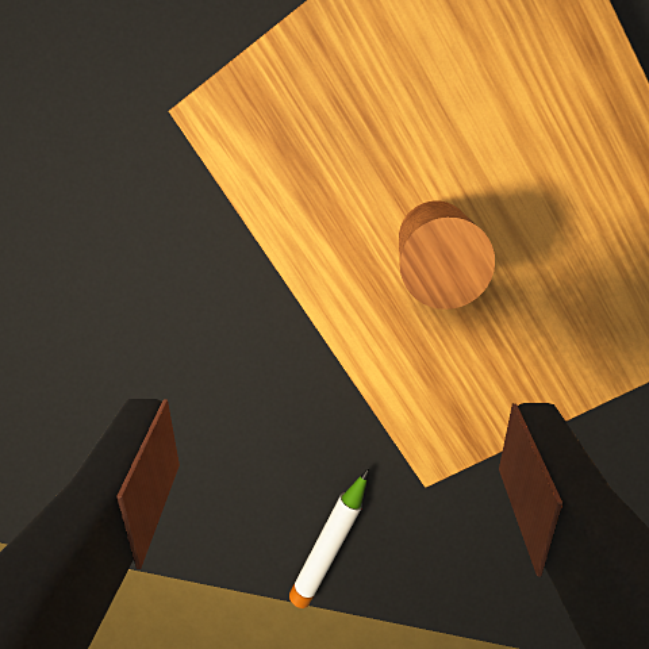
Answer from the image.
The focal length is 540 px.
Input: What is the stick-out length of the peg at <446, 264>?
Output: 5.7 cm
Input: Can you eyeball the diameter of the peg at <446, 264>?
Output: 3.0 cm
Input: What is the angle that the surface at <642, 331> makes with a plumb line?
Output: 90°
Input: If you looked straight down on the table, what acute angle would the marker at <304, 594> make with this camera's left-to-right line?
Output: 67°
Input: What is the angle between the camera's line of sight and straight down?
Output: 19°
